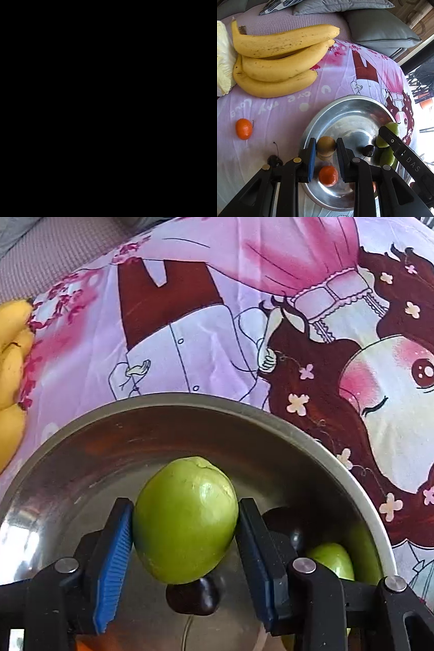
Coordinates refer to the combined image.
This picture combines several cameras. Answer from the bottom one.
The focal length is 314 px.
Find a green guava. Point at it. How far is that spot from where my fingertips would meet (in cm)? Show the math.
Where the fingertips would meet: at (183, 509), depth ≈ 12.9 cm
Green guava: at (186, 518), depth ≈ 10.0 cm
Ahead = object depth − fingertip depth = 10.0 − 12.9 = -2.9 cm
Right of the fingertips ≈ 0.1 cm
Down from the fingertips ≈ -0.5 cm
Total distance = √(ahead² + right² + down²) = √((-2.9)² + 0.1² + (-0.5)²) = 2.9 cm
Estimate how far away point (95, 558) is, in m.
0.084
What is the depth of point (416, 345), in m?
0.150
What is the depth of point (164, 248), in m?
0.266
